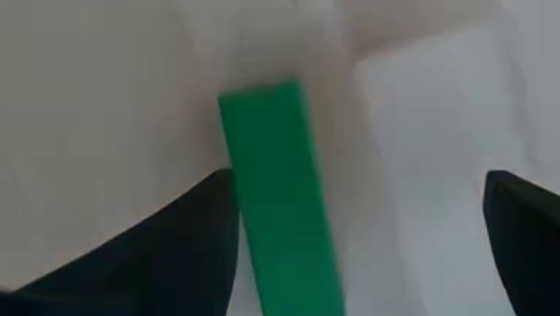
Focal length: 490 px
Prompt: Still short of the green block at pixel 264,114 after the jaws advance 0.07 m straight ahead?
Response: no

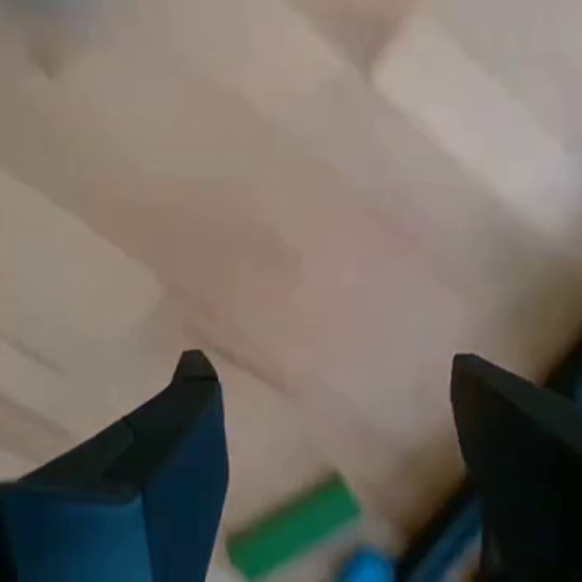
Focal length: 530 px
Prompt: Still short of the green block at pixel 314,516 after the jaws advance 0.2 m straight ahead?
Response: no

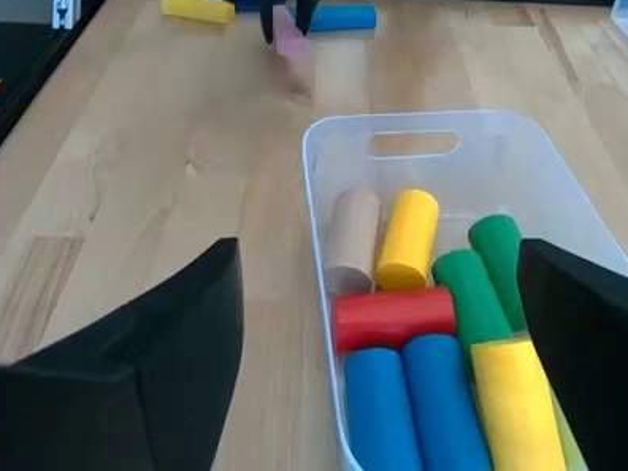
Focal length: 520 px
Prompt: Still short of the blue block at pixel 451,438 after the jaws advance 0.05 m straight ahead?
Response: yes

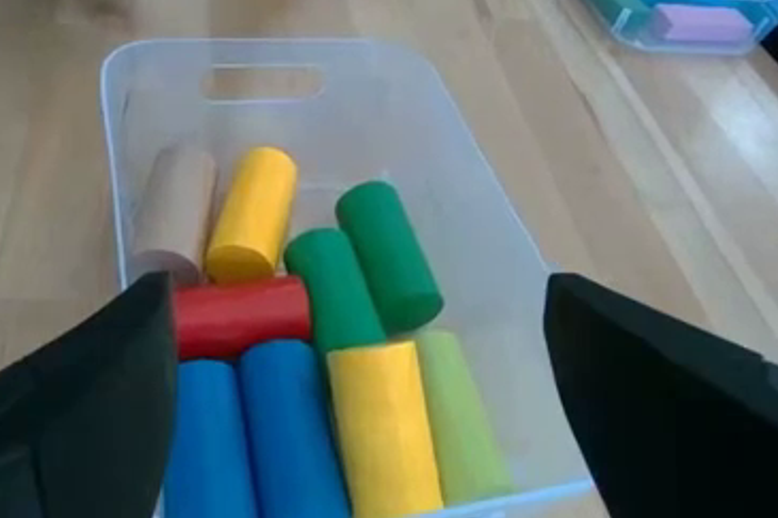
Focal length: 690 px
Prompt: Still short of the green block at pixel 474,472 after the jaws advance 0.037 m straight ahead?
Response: yes

